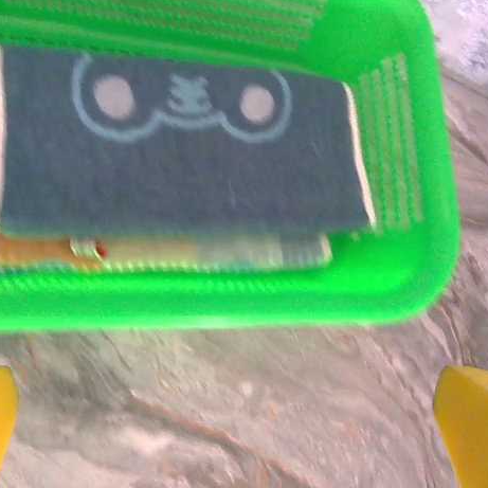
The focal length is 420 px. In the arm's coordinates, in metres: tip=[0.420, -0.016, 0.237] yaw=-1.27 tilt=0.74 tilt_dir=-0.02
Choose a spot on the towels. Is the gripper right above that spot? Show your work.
Towels: at (177, 144)
Going straight down, the gripper lands at: (140, 356)
Offset right in the picture ≈ 0.014 m
Offset up in the picture ≈ 0.139 m
Picture right, in the arm's axes = (cos(yaw), sin(yaw)) = (cos(-1.27), sin(-1.27)) = (0.296, -0.955)
Picture up, in the arm's axes = (-sin(yaw), cos(yaw)) = (0.955, 0.296)
Move = offset right · picture right + offset up · picture up = 0.014 · (0.296, -0.955) + 0.139 · (0.955, 0.296) = (0.137, 0.028) m
Target = tip + move = (0.420, -0.016) + (0.137, 0.028) = (0.557, 0.012) m
Length of the move = √(0.137² + 0.028²) = 0.140 m
Lined up (within 0.02 m)? 0.140 ≥ 0.02, so no
